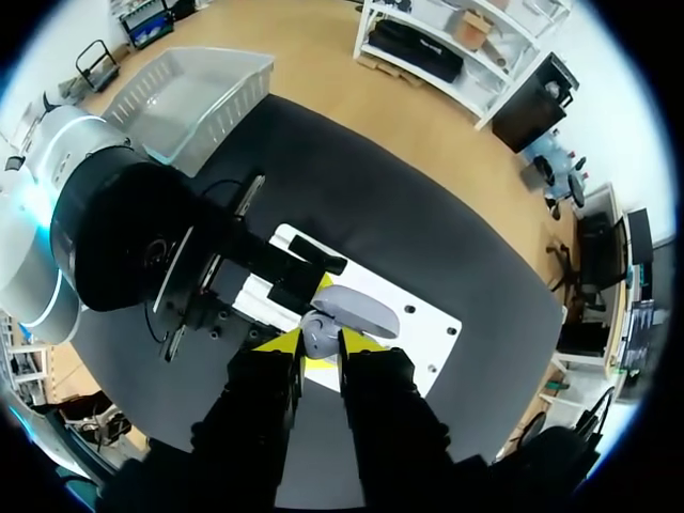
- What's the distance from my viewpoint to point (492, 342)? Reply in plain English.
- The camera is separated from point (492, 342) by 11.4 in.
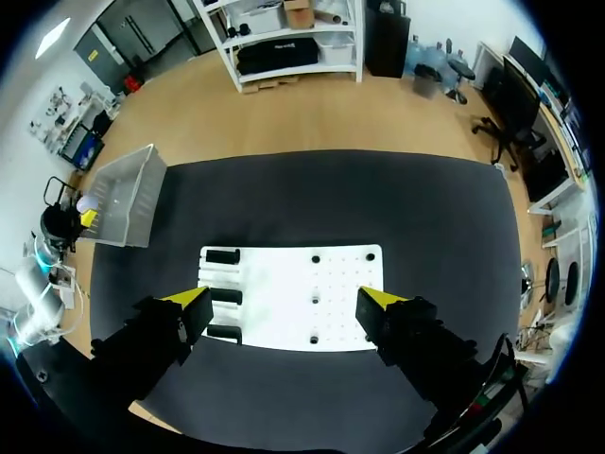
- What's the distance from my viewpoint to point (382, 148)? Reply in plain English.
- The camera is separated from point (382, 148) by 46.4 in.
